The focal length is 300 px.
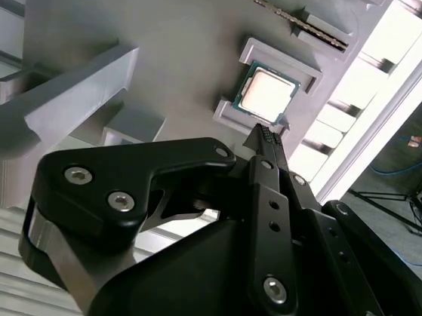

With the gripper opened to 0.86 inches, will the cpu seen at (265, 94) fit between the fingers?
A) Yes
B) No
B
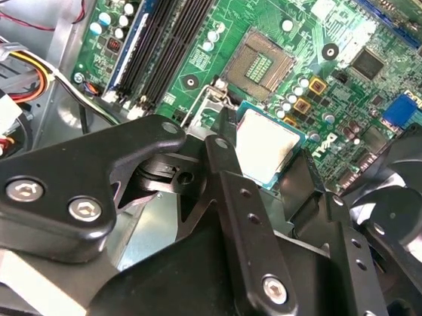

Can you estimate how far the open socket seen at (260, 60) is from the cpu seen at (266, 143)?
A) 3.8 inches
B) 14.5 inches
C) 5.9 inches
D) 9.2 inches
A
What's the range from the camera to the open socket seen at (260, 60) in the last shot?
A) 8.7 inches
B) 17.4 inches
A
